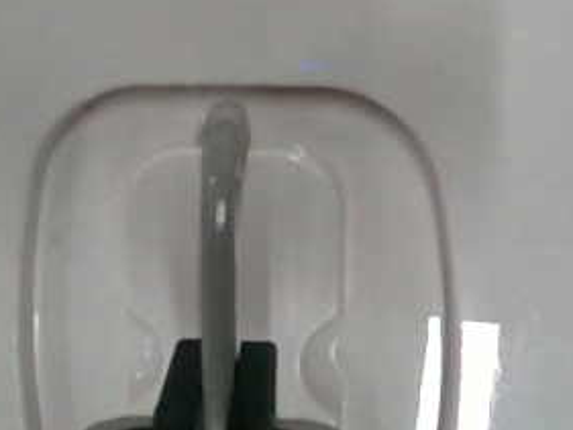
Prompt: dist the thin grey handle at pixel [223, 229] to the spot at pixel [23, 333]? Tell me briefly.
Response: Around 5.3 centimetres.

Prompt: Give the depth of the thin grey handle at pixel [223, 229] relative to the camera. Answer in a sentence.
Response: It's roughly 16.8 centimetres from the lens.

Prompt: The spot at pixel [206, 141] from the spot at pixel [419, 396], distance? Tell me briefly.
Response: Roughly 7.2 centimetres in a straight line.

